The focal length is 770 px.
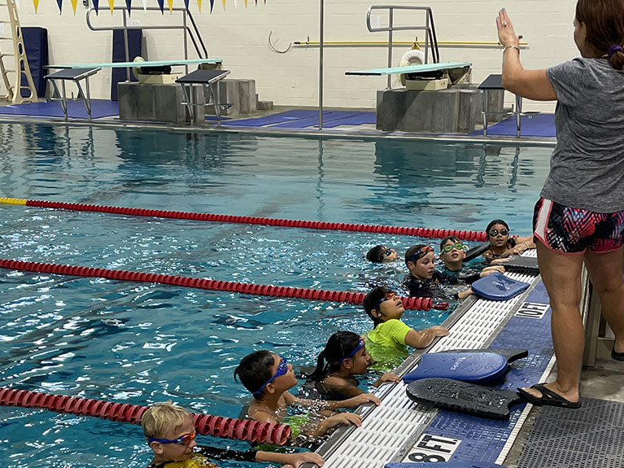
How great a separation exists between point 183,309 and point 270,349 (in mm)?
928

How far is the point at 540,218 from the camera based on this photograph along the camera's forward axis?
9.45 feet

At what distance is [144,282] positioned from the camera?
584 cm

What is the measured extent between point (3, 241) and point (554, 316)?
5.50 meters

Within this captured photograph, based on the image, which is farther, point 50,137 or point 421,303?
point 50,137

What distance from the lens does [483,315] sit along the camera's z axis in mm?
4541

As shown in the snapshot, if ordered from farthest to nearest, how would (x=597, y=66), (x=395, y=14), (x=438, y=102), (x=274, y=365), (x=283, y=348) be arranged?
(x=395, y=14), (x=438, y=102), (x=283, y=348), (x=274, y=365), (x=597, y=66)

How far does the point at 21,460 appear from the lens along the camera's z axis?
11.1 feet

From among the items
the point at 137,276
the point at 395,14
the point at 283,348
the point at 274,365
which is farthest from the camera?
the point at 395,14

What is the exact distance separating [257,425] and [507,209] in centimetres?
544

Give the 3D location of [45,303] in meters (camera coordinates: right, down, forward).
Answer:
(-1.87, 0.48, 5.37)

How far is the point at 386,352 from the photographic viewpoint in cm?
424

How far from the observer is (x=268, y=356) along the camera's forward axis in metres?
3.41

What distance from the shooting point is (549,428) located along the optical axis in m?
2.94

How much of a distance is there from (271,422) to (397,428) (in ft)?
2.03

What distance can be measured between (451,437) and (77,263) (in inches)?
164

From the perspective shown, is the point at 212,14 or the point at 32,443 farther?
the point at 212,14

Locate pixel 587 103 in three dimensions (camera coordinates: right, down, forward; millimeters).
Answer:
(964, -455, 2698)

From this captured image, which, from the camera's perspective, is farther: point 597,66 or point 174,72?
point 174,72

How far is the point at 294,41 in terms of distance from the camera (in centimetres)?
1765

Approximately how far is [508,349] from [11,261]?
419cm

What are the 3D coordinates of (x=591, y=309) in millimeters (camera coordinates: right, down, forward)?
(1231, 333, 3394)

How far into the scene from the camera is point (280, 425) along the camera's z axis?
337 cm
